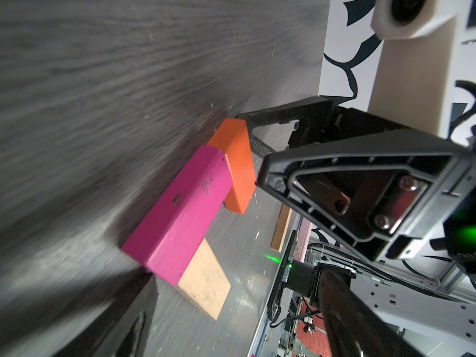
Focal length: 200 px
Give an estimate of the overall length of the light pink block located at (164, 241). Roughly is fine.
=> about 6 centimeters
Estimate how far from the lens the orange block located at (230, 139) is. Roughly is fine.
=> about 11 centimeters
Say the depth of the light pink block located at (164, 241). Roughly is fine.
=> about 8 centimeters
